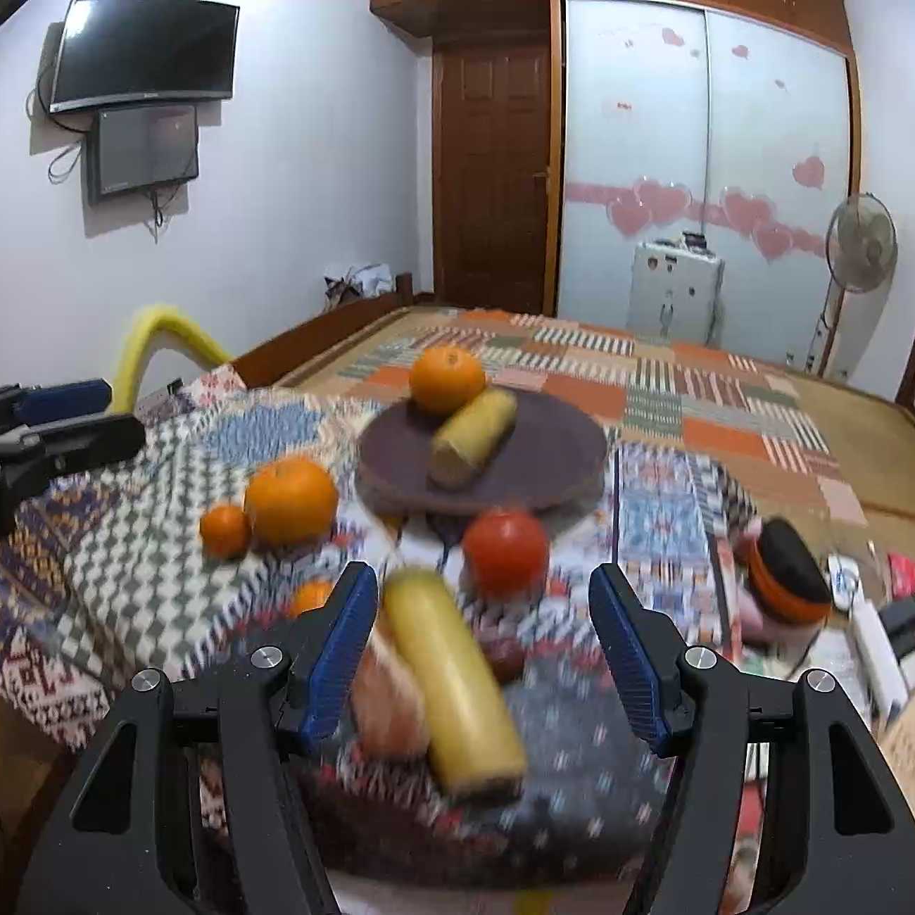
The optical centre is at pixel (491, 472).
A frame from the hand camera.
<question>The camera defines the axes x right, y down, z forward. What's the position of the pale orange wedge relative to it in inches?</question>
<answer>(-1.3, 3.1, 5.2)</answer>
